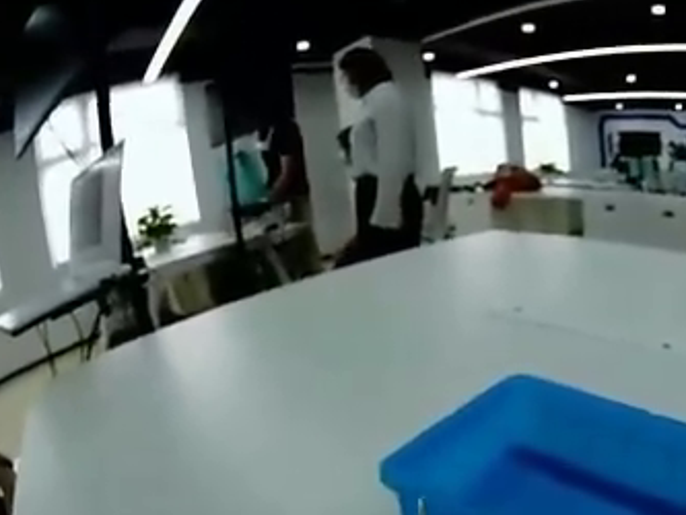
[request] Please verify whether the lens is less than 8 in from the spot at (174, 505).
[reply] No.
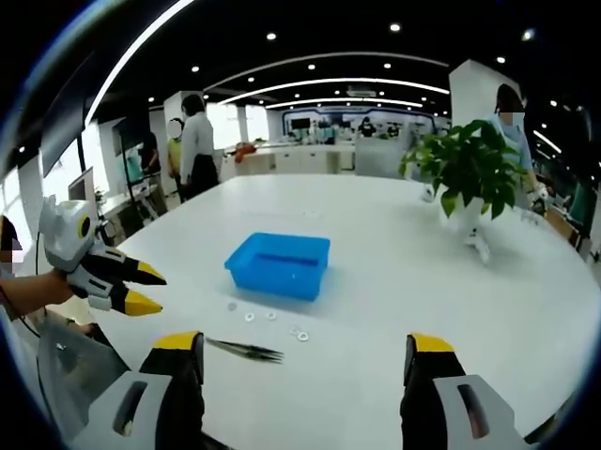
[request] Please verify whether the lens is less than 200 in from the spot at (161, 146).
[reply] Yes.
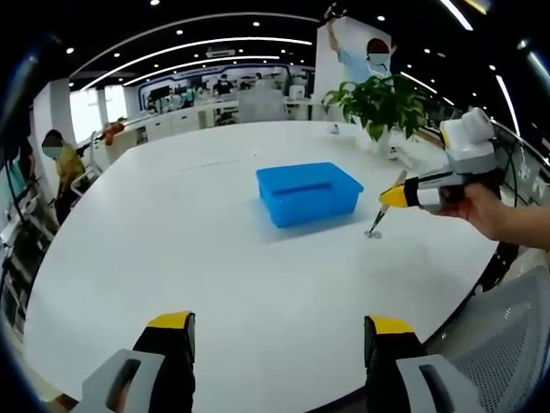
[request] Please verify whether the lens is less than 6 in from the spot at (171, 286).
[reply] No.
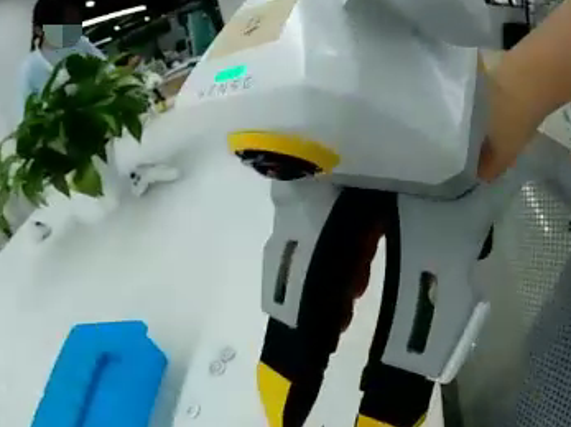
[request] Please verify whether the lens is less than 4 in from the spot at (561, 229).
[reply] No.
